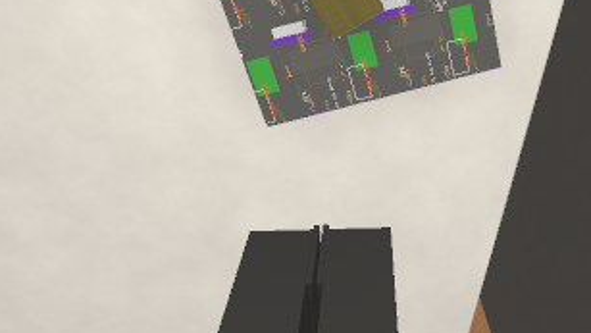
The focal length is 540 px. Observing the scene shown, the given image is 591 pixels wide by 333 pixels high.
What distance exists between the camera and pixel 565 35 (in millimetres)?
1126

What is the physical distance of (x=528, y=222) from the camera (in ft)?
4.104

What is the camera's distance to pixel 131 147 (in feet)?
1.556

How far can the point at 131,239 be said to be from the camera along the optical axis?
1.699 feet

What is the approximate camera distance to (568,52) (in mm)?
1100

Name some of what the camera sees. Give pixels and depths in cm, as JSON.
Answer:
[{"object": "book", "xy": [382, 51], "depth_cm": 38.9}]
